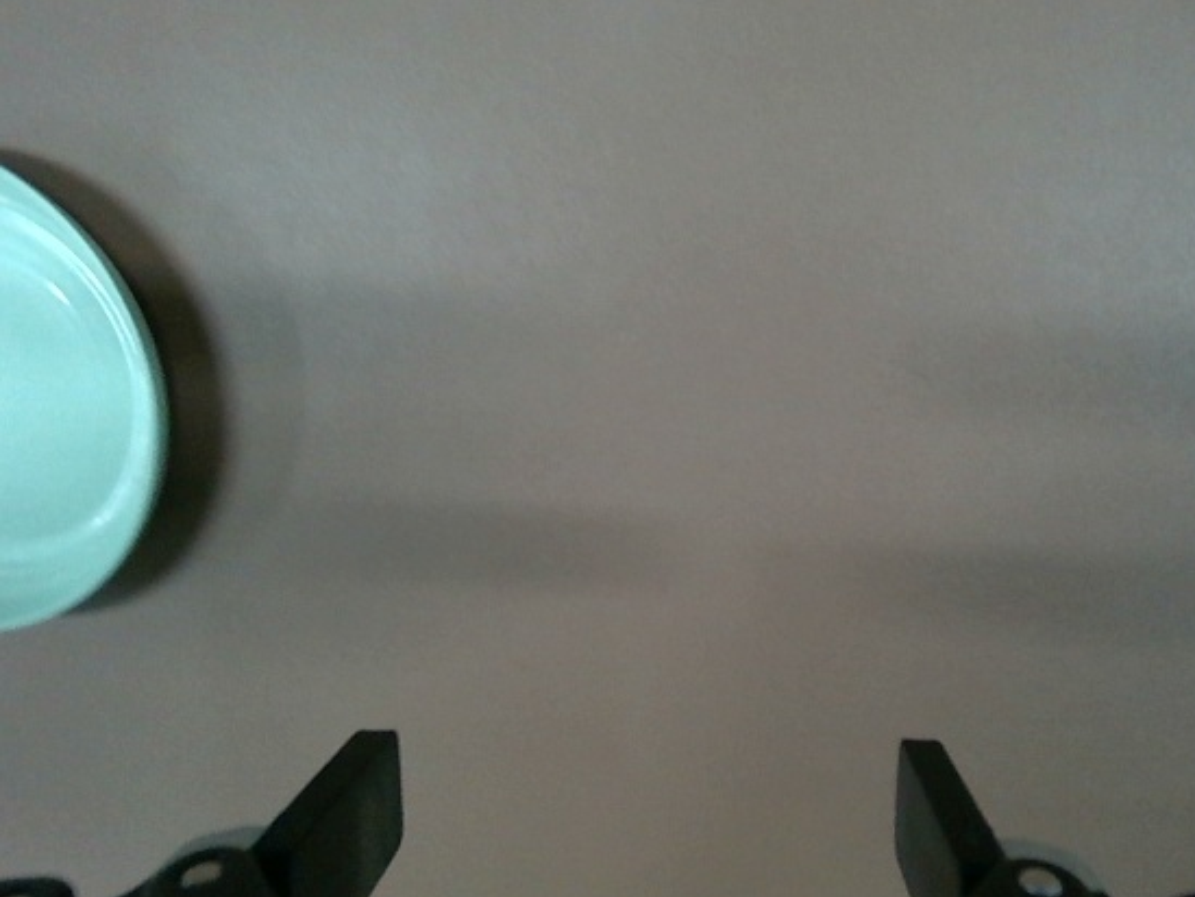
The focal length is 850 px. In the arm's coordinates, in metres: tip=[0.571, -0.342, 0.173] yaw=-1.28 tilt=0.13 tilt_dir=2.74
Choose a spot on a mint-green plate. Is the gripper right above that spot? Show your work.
Mint-green plate: at (83, 419)
Where the gripper would land: (714, 531)
Error right in the picture ≈ -0.260 m
Error up in the picture ≈ 0.048 m
Picture right, in the arm's axes = (cos(yaw), sin(yaw)) = (cos(-1.28), sin(-1.28)) = (0.287, -0.958)
Picture up, in the arm's axes = (-sin(yaw), cos(yaw)) = (0.958, 0.287)
Move = error right * picture right + error up * picture up = -0.260 * (0.287, -0.958) + 0.048 * (0.958, 0.287) = (-0.029, 0.263) m
Target = tip + move = (0.571, -0.342) + (-0.029, 0.263) = (0.542, -0.079) m
Distance to move = sqrt((-0.029)^2 + 0.263^2) = 0.265 m
Lined up (within 0.02 m)? 0.265 >= 0.02, so no
